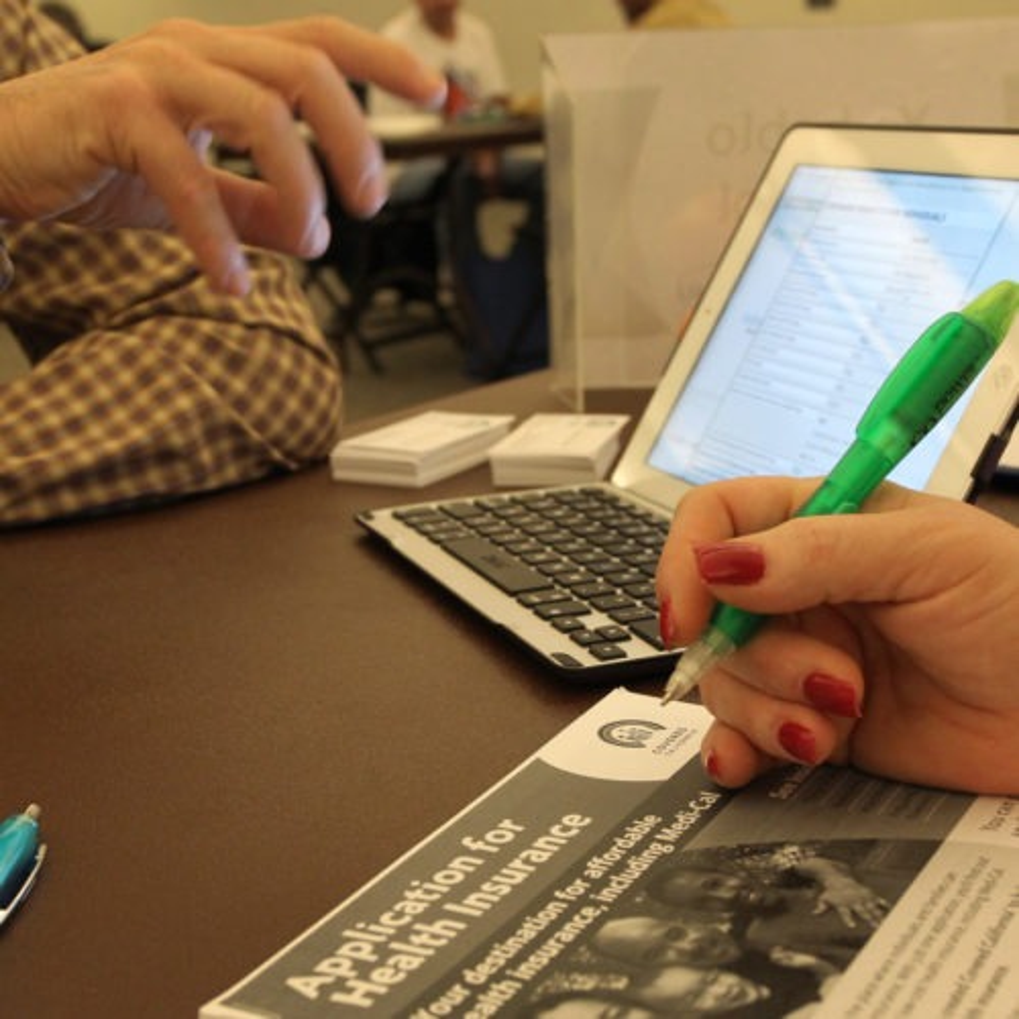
Prompt: Distance of the keyboard key located at (496, 565) relative to the paper document located at (418, 449) in m? Number only.
Response: 0.209

Prompt: Which sits in front relative to the camera, the keyboard key located at (496, 565) or the paper document located at (418, 449)?
Response: keyboard key

